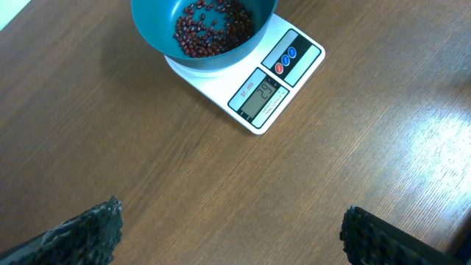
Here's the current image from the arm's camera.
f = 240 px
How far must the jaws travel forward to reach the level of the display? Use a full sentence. The along-axis distance from the fingertips to the display works out to 24.1 cm.
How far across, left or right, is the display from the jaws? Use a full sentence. The side offset from the fingertips to the display works out to 3.5 cm to the right.
